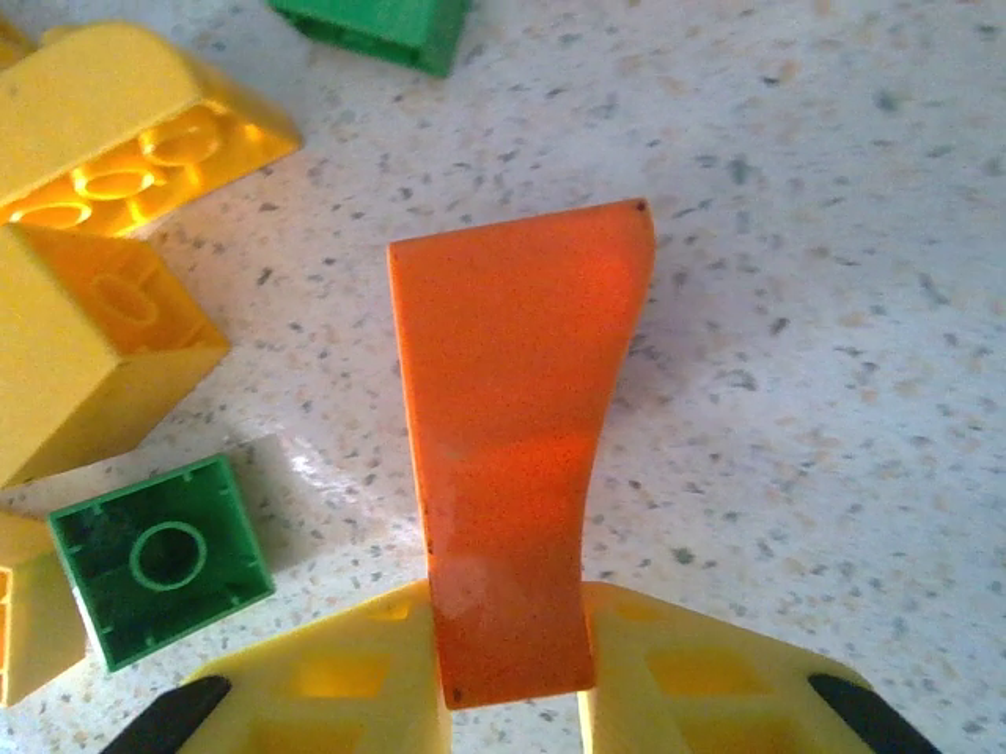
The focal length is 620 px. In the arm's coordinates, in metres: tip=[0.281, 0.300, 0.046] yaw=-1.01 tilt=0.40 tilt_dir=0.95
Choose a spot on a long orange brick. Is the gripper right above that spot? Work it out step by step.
Long orange brick: at (519, 456)
Spot straight below the gripper: (514, 611)
Offset right in the picture ≈ 0.002 m
Offset up in the picture ≈ 0.026 m
Picture right, in the arm's axes = (cos(yaw), sin(yaw)) = (cos(-1.01), sin(-1.01)) = (0.532, -0.847)
Picture up, in the arm's axes = (-sin(yaw), cos(yaw)) = (0.847, 0.532)
Move = offset right × picture right + offset up × picture up = 0.002 × (0.532, -0.847) + 0.026 × (0.847, 0.532) = (0.023, 0.012) m
Target = tip + move = (0.281, 0.300) + (0.023, 0.012) = (0.304, 0.312) m
Length of the move = √(0.023² + 0.012²) = 0.026 m
Lined up (within 0.02 m)? 0.026 ≥ 0.02, so no
